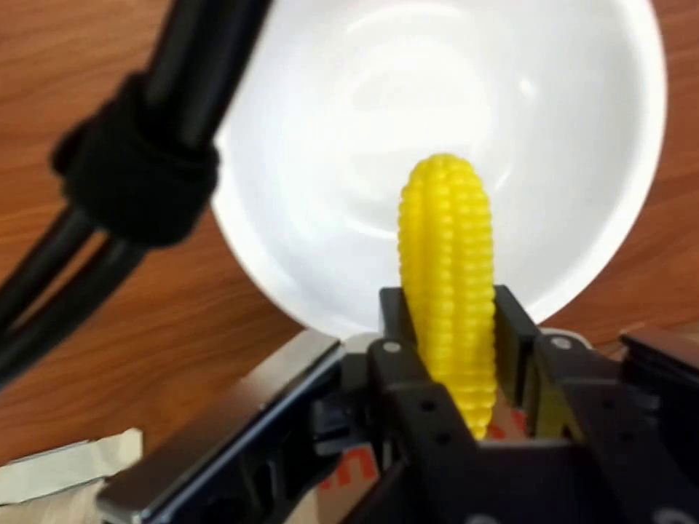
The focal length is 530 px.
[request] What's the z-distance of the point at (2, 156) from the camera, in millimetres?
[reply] ~285 millimeters
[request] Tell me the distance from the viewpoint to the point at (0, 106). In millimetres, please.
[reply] ~279 millimeters
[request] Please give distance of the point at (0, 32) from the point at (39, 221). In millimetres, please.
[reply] ~96 millimeters
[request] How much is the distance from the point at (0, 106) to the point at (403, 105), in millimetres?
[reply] ~210 millimeters
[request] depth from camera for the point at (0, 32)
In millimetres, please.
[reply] ~271 millimeters
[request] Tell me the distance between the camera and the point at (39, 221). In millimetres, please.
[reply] ~295 millimeters
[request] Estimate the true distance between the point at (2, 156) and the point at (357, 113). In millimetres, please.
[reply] ~189 millimeters
